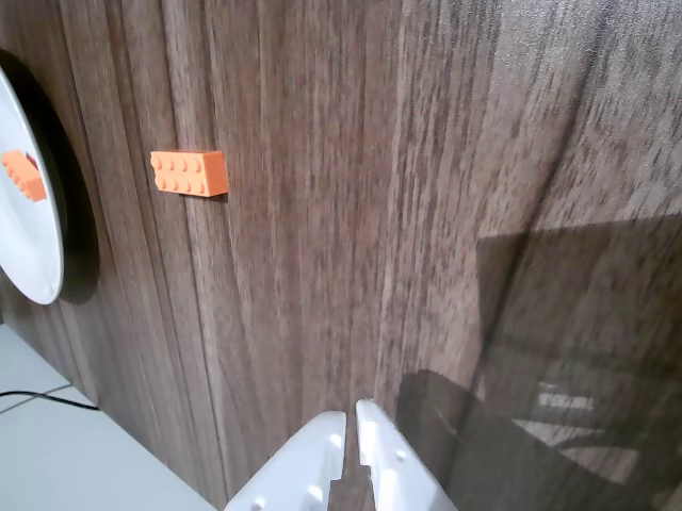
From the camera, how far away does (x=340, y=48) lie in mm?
110

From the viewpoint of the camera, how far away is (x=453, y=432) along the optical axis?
131 millimetres

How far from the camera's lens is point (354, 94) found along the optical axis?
112mm

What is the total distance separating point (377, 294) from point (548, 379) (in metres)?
0.056

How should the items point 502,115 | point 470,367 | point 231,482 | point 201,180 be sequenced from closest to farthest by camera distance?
point 502,115
point 470,367
point 201,180
point 231,482

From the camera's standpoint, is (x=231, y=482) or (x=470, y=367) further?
(x=231, y=482)

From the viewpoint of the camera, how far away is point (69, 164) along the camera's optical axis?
0.240 metres

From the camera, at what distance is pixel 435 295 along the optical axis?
0.385 ft

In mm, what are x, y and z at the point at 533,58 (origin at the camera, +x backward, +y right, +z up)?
(-84, 50, 50)

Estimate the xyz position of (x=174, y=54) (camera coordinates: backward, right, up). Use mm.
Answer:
(-151, -56, 91)

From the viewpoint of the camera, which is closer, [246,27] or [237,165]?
[246,27]

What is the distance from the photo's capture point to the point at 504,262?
4.02 inches

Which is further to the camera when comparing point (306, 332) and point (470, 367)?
point (306, 332)

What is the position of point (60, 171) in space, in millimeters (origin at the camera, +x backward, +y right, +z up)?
(-251, -170, 73)

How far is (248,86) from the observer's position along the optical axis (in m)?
0.134

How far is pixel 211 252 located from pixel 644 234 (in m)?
0.158

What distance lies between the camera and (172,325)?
9.03 inches

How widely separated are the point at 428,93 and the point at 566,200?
0.044m

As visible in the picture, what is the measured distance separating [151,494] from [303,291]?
0.276 m

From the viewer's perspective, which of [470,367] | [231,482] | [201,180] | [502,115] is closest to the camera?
[502,115]

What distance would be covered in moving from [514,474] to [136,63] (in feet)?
0.724

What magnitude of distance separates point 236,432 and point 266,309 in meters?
0.101

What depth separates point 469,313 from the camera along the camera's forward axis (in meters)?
0.113
